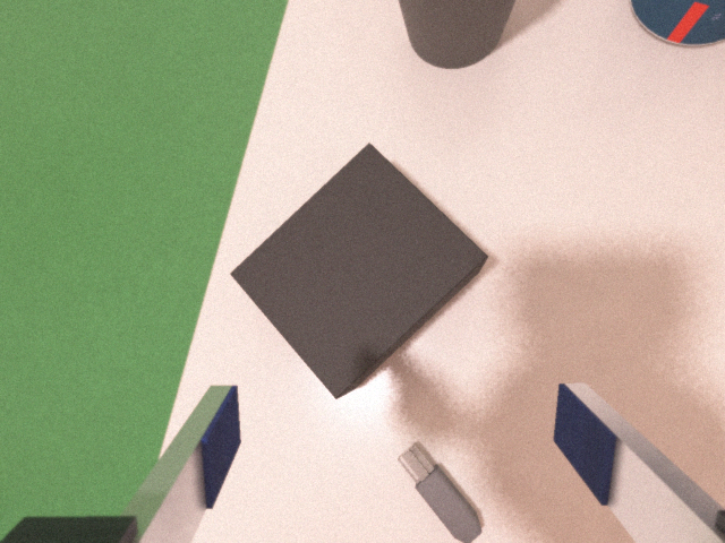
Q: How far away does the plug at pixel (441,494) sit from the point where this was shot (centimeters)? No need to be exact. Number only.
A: 22
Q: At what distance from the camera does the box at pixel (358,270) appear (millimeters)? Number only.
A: 210
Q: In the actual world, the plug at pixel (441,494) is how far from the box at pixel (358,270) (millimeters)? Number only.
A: 116
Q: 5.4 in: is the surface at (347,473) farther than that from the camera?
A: Yes.
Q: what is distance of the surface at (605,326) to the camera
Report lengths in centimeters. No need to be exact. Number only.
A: 23
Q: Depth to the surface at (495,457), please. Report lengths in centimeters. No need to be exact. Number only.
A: 23
